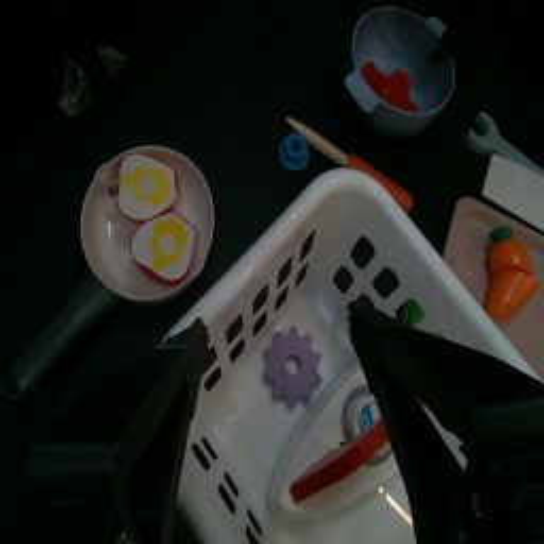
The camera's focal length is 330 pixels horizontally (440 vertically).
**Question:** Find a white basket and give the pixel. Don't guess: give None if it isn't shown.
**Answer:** [256, 287]

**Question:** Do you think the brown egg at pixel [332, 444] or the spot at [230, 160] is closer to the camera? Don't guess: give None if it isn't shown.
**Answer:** None

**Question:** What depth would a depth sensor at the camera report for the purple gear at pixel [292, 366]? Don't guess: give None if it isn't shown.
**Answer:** 29.4 cm.

